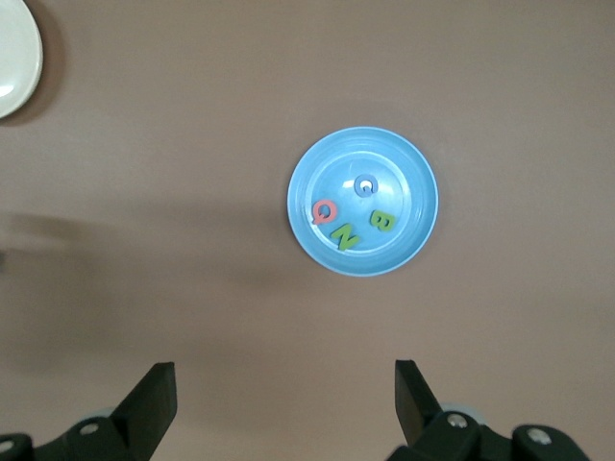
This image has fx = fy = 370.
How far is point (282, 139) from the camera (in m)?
0.52
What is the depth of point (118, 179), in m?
0.54
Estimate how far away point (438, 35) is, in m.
0.49
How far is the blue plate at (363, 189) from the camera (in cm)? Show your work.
Real span ≈ 19.8 cm
Edges: (287, 201), (437, 201)
Apparent span = 437 - 287 = 150 px
Depth = focal length · real span / apparent span = 370 · 19.8 / 150 = 48.8 cm
